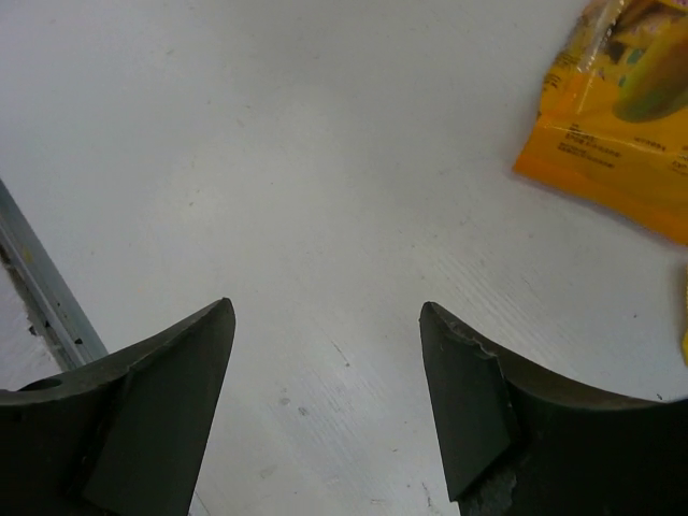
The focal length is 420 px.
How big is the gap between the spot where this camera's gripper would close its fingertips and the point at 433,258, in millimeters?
170

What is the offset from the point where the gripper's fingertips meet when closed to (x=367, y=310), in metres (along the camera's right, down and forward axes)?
(0.023, 0.017, 0.159)

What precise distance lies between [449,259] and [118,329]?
0.904 ft

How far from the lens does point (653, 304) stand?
269mm

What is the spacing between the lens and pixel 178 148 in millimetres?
361

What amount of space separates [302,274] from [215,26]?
0.782 ft

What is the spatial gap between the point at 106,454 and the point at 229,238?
27.9cm

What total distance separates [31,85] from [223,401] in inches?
14.22

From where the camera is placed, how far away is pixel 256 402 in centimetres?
31.7

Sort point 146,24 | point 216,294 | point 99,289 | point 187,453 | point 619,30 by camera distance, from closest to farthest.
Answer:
point 187,453 < point 619,30 < point 216,294 < point 99,289 < point 146,24

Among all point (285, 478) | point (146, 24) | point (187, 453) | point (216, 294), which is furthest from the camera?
point (146, 24)

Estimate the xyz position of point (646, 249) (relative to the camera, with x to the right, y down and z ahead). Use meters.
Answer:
(0.198, -0.010, 0.273)

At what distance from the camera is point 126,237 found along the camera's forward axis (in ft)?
1.19

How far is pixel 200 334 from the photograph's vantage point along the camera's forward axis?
4.55 inches

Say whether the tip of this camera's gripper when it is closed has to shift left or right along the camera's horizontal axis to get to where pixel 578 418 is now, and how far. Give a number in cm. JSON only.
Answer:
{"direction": "right", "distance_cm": 3.5}

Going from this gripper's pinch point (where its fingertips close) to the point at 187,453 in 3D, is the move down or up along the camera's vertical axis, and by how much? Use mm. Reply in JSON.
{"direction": "down", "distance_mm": 32}

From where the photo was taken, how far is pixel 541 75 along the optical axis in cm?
30.3

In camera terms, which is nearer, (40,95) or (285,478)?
(285,478)

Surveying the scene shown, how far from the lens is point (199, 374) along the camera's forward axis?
11.5cm

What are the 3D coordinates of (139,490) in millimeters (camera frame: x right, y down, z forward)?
(-41, 45, 83)

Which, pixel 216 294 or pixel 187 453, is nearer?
pixel 187 453

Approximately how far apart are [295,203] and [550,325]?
8.04 inches

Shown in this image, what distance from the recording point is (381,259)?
311mm

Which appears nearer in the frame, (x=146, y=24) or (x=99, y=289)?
(x=99, y=289)

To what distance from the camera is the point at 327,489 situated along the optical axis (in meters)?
0.30

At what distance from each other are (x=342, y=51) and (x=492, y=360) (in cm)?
31.7

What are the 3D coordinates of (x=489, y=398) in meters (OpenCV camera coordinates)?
(0.029, 0.026, 0.082)
